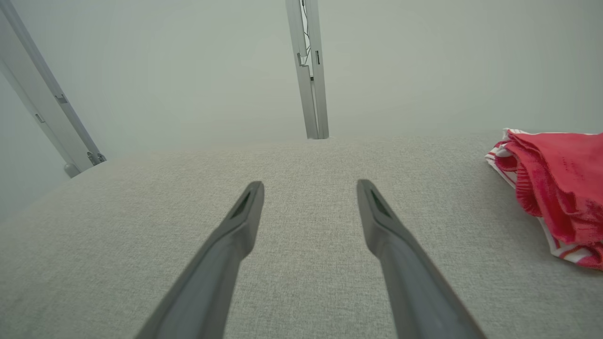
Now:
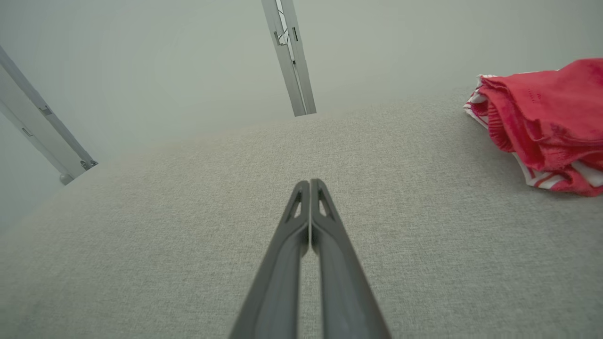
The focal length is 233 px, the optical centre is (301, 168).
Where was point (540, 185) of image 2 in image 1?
[565, 257]
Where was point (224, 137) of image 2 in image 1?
[236, 152]
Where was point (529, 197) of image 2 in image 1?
[553, 268]
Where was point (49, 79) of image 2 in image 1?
[69, 69]
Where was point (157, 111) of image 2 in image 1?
[171, 114]
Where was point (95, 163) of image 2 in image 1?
[102, 157]
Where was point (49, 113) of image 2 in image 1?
[64, 101]
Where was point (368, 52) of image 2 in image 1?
[387, 83]
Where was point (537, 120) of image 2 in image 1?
[571, 193]
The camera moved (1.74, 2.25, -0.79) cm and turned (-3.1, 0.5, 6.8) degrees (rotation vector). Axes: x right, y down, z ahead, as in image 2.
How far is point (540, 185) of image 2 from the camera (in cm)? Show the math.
In image 1: (565, 257)
Lens distortion: too large to triangulate
Estimated depth ≈ 19.1 cm
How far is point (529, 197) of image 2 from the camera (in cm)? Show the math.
In image 1: (553, 268)
Lens distortion: too large to triangulate
Estimated depth ≈ 19.2 cm
